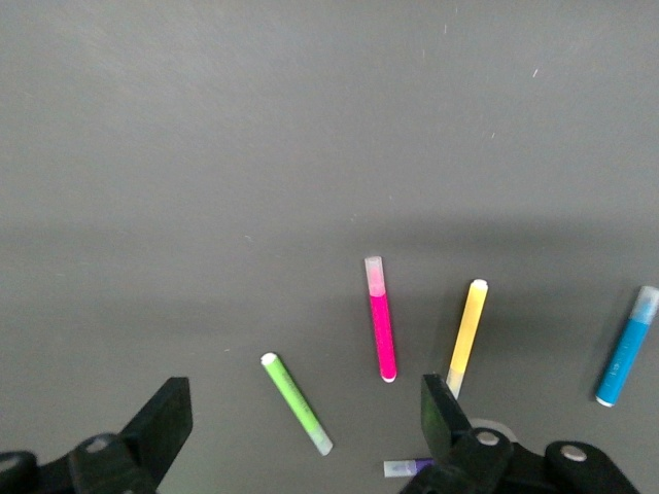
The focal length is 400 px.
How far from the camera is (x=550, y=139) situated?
1.117ft

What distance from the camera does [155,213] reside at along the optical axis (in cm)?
36.5

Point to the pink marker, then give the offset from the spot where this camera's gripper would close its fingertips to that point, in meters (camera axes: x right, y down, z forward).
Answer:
(381, 319), offset (0.057, 0.003, 0.220)

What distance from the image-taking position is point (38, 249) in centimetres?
37.7

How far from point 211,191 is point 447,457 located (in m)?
0.311

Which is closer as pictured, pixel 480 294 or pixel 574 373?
pixel 480 294

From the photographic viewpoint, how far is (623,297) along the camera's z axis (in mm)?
383

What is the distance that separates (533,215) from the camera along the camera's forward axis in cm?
36.0

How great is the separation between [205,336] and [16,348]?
0.199 metres

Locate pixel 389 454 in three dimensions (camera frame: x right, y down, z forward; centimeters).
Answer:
(6.4, 22.7, 44.4)

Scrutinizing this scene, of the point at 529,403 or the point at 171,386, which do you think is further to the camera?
the point at 529,403

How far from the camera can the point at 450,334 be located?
1.306 feet

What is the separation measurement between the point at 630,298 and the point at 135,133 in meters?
0.485

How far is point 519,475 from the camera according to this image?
99 millimetres

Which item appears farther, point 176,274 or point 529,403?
point 529,403

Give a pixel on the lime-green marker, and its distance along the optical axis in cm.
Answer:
(296, 403), 41.3 cm

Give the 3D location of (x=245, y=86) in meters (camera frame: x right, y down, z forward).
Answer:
(-0.073, -0.137, 0.331)

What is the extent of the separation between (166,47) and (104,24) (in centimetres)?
5.1

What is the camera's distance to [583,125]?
33.6cm
